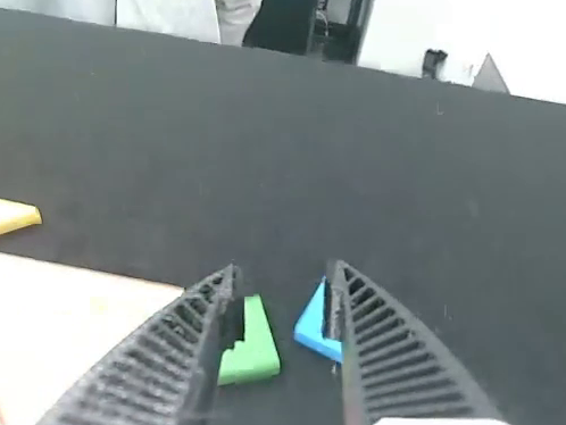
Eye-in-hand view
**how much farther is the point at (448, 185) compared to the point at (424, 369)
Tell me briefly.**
It's 21.1 cm farther away.

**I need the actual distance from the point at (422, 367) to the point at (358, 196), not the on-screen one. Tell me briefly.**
My estimate is 20.2 cm.

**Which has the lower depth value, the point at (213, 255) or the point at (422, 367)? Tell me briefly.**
Closer: the point at (422, 367)

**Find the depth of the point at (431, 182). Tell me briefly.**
About 30.5 cm from the camera.

